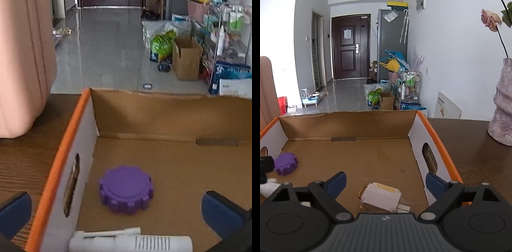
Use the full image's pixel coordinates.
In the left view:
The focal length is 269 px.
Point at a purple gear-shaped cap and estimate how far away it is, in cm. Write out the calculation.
Pixel: (125, 190)
Edge pixels: (99, 189), (153, 189)
Apparent size = 153 - 99 = 54 px
True size ≈ 5.2 cm
Distance from the camera = focal length · true size / apparent size = 269 · 5.2 / 54 = 25.9 cm
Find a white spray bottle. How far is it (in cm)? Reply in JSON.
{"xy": [133, 247], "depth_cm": 18.5}
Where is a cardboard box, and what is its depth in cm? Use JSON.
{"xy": [209, 118], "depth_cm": 30.6}
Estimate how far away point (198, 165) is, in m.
0.30
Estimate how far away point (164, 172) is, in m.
0.29
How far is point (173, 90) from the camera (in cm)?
197.5
